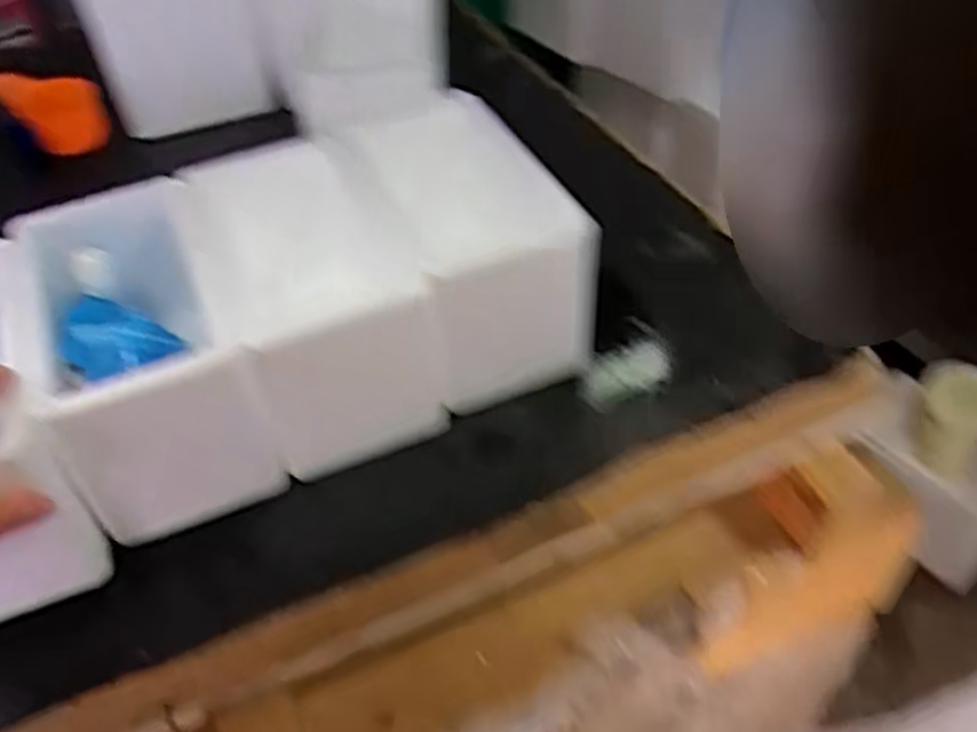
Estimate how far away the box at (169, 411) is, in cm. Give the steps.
Opposite edges: (81, 200), (184, 530)
True size ≈ 24.7 cm
Size in pixels = √((184 - 81)² + (530 - 200)²) = 346 px
Focal length ≈ 870 px
Distance = focal length · true size / size in pixels = 870 · 24.7 / 346 = 62.1 cm
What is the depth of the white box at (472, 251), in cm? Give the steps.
Opposite edges: (437, 96), (548, 381)
True size ≈ 24.9 cm
Size in pixels = √((548 - 437)² + (381 - 96)²) = 306 px
Distance = focal length · true size / size in pixels = 870 · 24.9 / 306 = 70.8 cm
